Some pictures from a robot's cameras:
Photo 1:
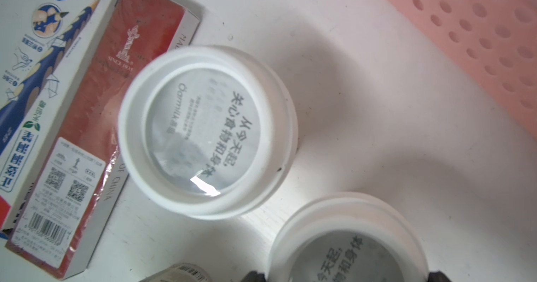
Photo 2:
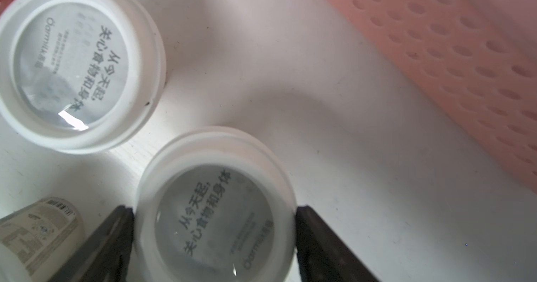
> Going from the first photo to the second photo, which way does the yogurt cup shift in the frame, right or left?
left
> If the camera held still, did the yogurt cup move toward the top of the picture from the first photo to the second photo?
yes
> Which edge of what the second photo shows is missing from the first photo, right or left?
right
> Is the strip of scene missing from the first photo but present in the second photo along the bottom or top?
bottom
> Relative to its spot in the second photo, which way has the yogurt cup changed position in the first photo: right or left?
right
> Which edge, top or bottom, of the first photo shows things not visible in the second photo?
top
